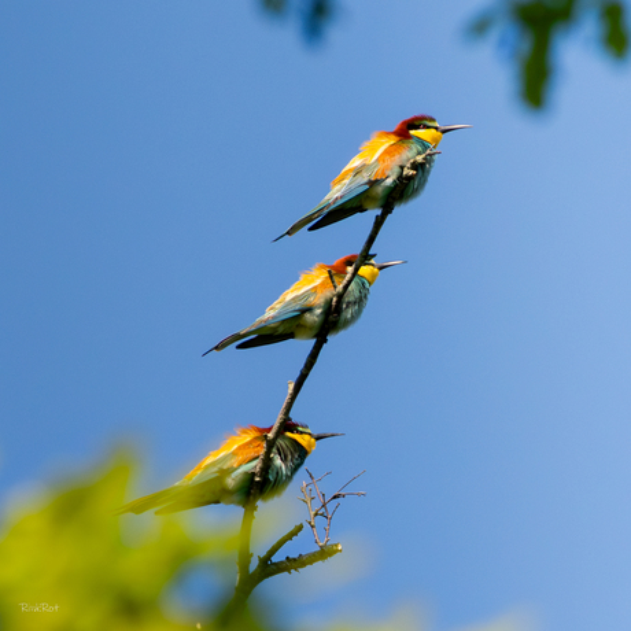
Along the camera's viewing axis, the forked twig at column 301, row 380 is 918 mm out.
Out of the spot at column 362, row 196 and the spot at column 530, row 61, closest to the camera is the spot at column 530, row 61.
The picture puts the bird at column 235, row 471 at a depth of 1004 mm.
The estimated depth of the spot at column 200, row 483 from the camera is 1012 mm.
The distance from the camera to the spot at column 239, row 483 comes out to 1002 mm.
